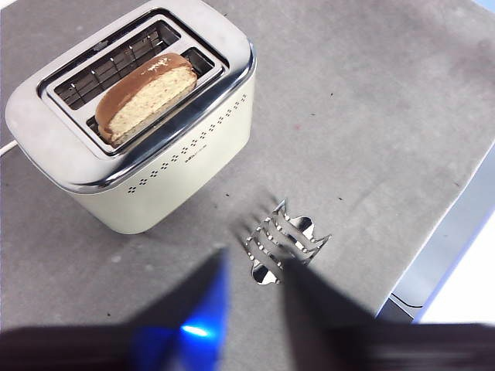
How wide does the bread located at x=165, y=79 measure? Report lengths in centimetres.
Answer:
4.1 cm
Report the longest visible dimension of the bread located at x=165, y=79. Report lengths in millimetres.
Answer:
104 mm
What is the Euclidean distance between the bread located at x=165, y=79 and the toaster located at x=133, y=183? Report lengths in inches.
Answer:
4.2 in
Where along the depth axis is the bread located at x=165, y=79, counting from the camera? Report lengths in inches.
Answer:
12.6 in
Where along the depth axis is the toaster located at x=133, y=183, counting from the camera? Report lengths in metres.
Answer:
0.348 m
